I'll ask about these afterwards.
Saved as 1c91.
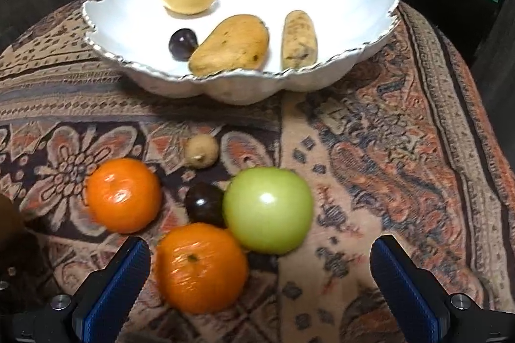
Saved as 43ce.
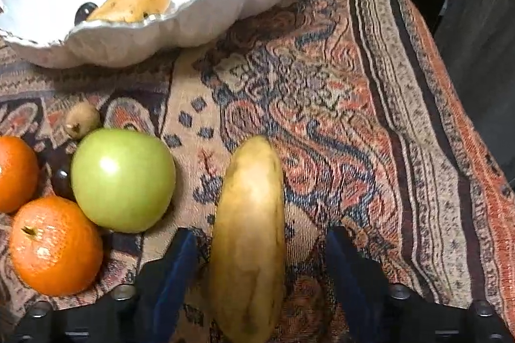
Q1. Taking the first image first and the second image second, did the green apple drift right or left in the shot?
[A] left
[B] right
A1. [A]

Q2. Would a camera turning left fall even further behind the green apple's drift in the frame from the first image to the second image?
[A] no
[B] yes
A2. [A]

